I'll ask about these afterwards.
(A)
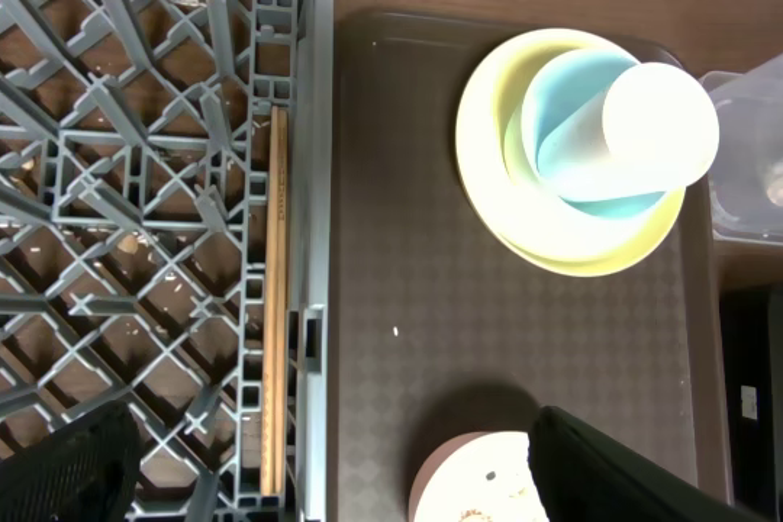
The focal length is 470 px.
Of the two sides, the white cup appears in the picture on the right.
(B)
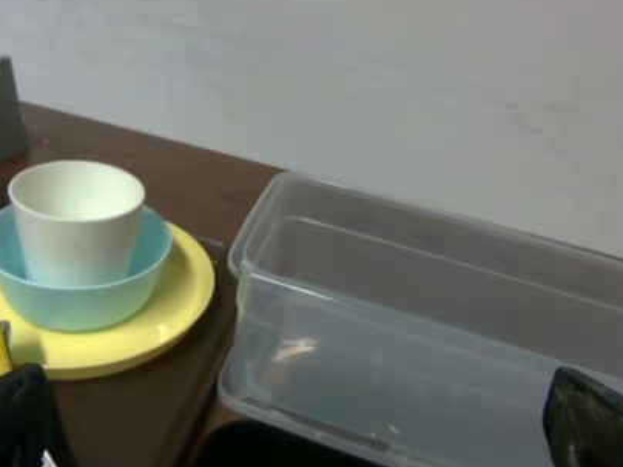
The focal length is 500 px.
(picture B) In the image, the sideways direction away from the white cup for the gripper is right.
